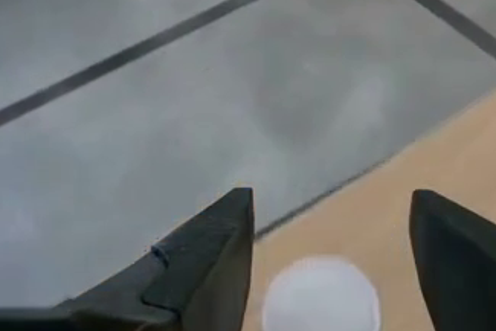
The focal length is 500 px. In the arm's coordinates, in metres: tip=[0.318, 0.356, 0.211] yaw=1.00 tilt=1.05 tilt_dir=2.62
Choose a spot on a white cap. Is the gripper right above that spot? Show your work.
White cap: pixel (321, 316)
Where the gripper would land: (347, 320)
Offset right in the image ~ -0.006 m
Offset up in the image ~ -0.017 m
Image right, in the arm's axes = (cos(yaw), sin(yaw)) = (cos(1.00), sin(1.00)) = (0.540, 0.841)
Image up, in the arm's axes = (-sin(yaw), cos(yaw)) = (-0.841, 0.540)
Move = offset right * image right + offset up * image up = -0.006 * (0.540, 0.841) + (-0.017) * (-0.841, 0.540) = (0.011, -0.014) m
New position = tip + move = (0.318, 0.356) + (0.011, -0.014) = (0.329, 0.342) m
Distance to move = sqrt(0.011**2 + (-0.014)**2) = 0.018 m
Lined up (within 0.02 m)? 0.018 < 0.02, so yes
